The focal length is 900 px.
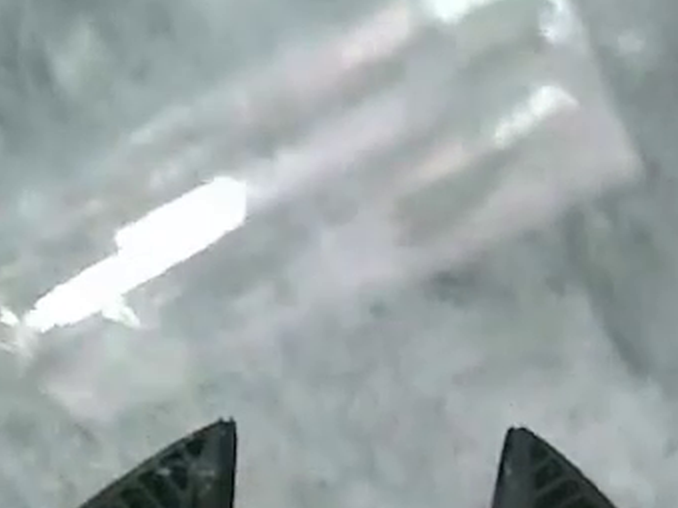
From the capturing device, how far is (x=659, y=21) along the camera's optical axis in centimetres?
13.8

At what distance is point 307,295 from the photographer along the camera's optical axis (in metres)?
0.163

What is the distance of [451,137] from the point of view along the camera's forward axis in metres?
0.147

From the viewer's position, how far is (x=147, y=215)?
154mm

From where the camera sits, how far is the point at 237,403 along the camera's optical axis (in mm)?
176

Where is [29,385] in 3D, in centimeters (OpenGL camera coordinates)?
(-6.0, -2.6, -17.4)

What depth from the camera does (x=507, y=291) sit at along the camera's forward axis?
16.2 cm

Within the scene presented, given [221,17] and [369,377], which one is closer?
[221,17]

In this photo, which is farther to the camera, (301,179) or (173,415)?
(173,415)

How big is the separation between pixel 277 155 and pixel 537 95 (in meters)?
0.042

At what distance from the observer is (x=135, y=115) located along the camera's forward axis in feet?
0.477

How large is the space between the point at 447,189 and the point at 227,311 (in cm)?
4.6

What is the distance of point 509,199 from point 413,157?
0.018m

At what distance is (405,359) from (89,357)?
0.060 metres

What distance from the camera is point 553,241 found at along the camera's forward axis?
6.18 inches

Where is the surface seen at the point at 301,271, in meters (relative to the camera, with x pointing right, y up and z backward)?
(-0.007, -0.003, -0.160)

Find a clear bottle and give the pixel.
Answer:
(273,213)
